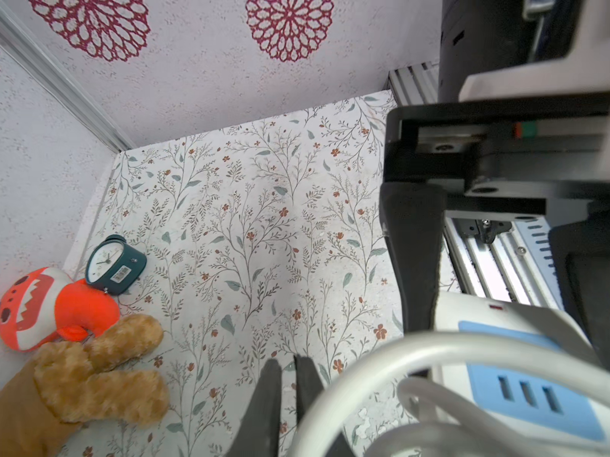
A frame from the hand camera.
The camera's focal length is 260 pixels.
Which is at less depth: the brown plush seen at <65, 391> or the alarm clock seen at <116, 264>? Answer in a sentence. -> Between the brown plush seen at <65, 391> and the alarm clock seen at <116, 264>, the one closer to the camera is the brown plush.
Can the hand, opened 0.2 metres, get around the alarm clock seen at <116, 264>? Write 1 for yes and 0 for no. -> 1
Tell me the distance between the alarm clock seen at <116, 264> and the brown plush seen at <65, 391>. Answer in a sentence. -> The Euclidean distance from the alarm clock seen at <116, 264> to the brown plush seen at <65, 391> measures 7.5 inches.
